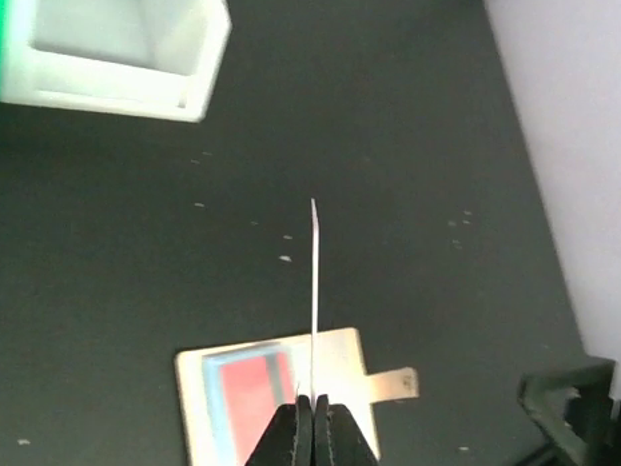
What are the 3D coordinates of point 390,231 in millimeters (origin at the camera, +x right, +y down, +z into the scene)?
(76, -1, 499)

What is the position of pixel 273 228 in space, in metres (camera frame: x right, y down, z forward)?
(-0.029, -0.003, 0.403)

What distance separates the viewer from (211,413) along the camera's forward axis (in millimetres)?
320

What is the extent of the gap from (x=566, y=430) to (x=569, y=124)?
0.637 meters

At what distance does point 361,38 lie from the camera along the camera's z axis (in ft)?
1.832

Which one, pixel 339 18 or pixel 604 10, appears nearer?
pixel 339 18

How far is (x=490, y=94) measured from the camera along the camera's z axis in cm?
73.3

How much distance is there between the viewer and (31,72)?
0.269 metres

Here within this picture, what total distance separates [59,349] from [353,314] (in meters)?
0.231

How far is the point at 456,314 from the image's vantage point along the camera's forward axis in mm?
532

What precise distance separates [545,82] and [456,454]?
1.984ft

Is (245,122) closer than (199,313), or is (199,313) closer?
(199,313)

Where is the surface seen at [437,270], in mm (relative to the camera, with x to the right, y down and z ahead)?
(128, 38, 531)

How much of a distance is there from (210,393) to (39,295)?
0.115 metres

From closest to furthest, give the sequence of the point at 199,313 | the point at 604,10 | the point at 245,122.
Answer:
the point at 199,313, the point at 245,122, the point at 604,10

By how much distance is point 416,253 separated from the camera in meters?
0.516

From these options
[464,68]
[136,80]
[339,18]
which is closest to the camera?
[136,80]

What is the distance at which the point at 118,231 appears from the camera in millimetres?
321

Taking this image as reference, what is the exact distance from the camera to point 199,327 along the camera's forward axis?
33.9 centimetres

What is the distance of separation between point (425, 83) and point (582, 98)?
316 mm

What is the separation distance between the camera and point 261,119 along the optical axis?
1.403 ft

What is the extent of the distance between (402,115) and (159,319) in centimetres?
36.1

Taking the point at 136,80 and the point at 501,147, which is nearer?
the point at 136,80
